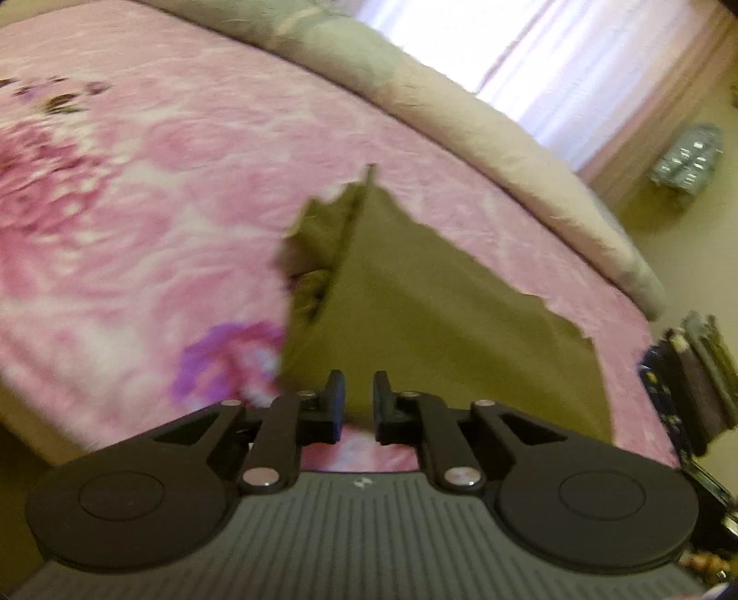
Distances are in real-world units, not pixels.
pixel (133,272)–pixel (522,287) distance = 484 millimetres.
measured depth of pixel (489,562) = 37 millimetres.
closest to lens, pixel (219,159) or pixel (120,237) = Pixel (120,237).
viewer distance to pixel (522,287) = 476 millimetres.
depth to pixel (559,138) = 1677 millimetres.
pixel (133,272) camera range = 184 millimetres.
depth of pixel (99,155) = 218 millimetres.
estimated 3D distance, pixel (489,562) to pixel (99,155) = 349 millimetres.
